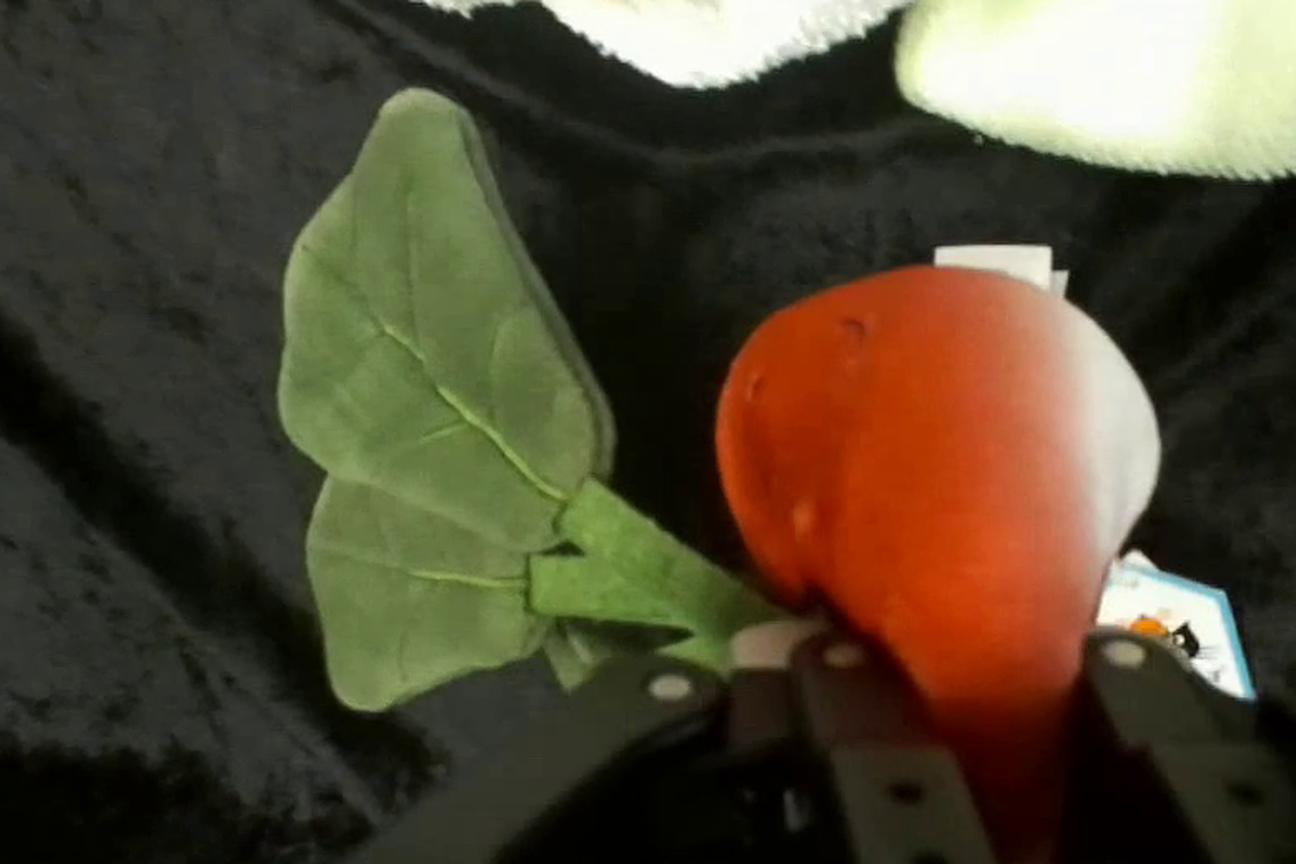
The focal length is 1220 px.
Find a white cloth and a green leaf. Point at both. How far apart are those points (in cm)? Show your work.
White cloth: at (1150, 45), depth ≈ 20.5 cm
Green leaf: at (448, 420), depth ≈ 19.8 cm
Offset across the image ≈ 13.2 cm
Depth offset = 20.5 − 19.8 = 0.7 cm
Distance = √(offset across the image² + depth offset²) = √(13.2² + 0.7²) = 13.2 cm
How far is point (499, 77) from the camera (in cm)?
26.1
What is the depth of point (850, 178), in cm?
24.9
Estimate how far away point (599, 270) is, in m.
0.269
